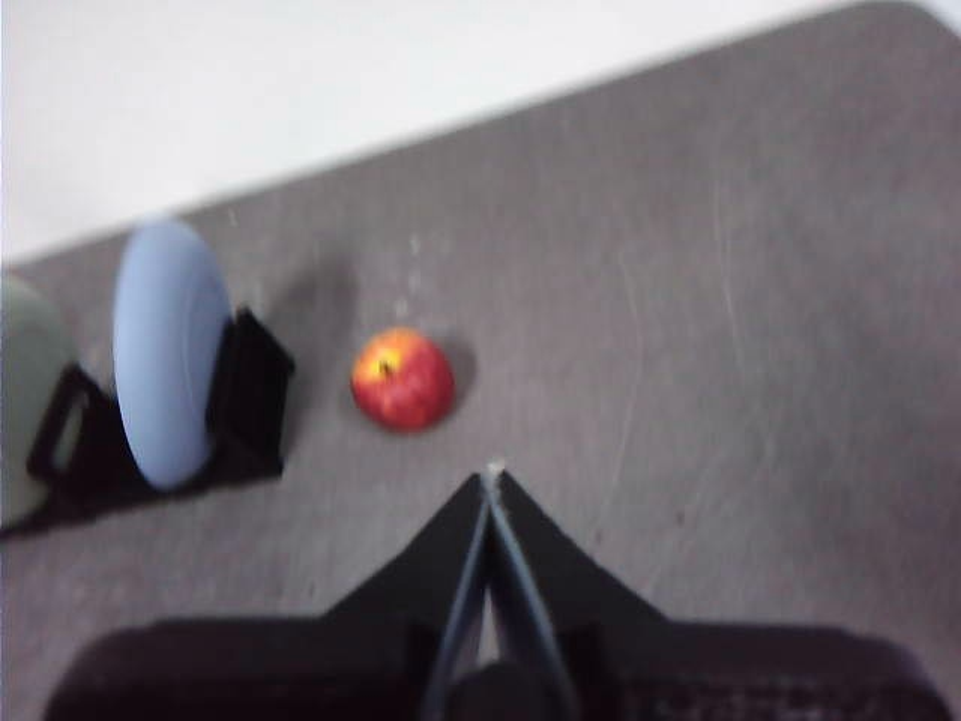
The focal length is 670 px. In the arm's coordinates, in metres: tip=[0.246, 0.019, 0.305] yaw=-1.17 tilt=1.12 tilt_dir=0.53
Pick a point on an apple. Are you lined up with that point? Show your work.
Apple: at (401, 379)
Going straight down, the gripper lands: below the picture
Error right in the picture ≈ -0.123 m
Error up in the picture ≈ 0.240 m
Picture right, in the arm's axes = (cos(yaw), sin(yaw)) = (cos(-1.17), sin(-1.17)) = (0.390, -0.921)
Picture up, in the arm's axes = (-sin(yaw), cos(yaw)) = (0.921, 0.390)
Move = error right × picture right + error up × picture up = -0.123 × (0.390, -0.921) + 0.240 × (0.921, 0.390) = (0.173, 0.207) m
Target = tip + move = (0.246, 0.019) + (0.173, 0.207) = (0.419, 0.226) m
Distance to move = √(0.173² + 0.207²) = 0.270 m
Lined up (within 0.02 m)? 0.270 ≥ 0.02, so no
